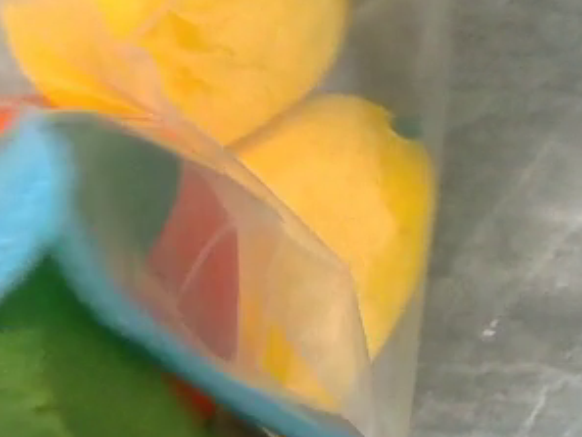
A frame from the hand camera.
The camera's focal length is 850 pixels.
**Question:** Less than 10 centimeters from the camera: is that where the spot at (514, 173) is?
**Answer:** No

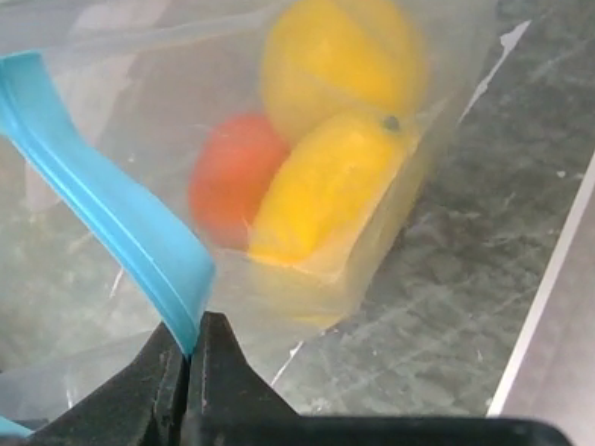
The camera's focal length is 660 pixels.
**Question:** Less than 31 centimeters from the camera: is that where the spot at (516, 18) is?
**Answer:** No

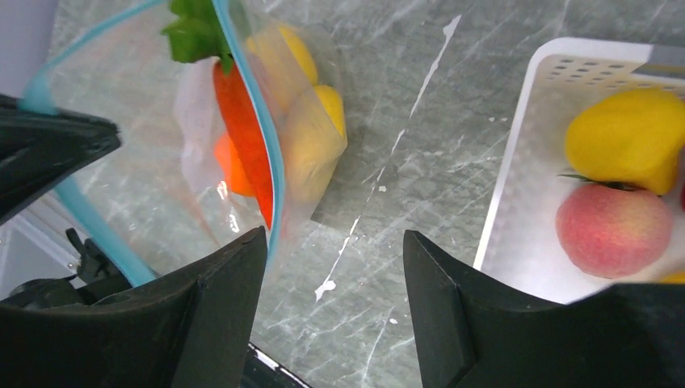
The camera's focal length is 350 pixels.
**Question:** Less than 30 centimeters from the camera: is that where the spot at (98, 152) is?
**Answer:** Yes

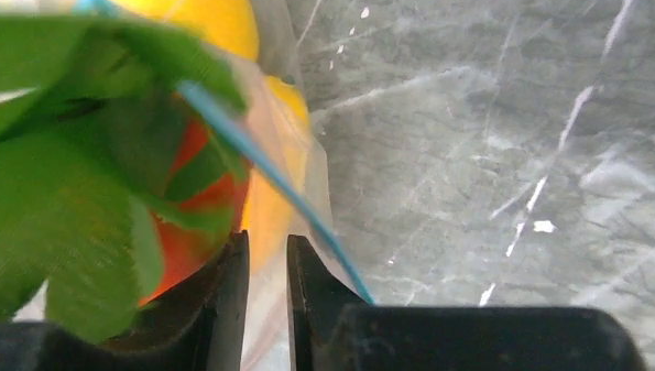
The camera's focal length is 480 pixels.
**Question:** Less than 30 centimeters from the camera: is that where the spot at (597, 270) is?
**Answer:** Yes

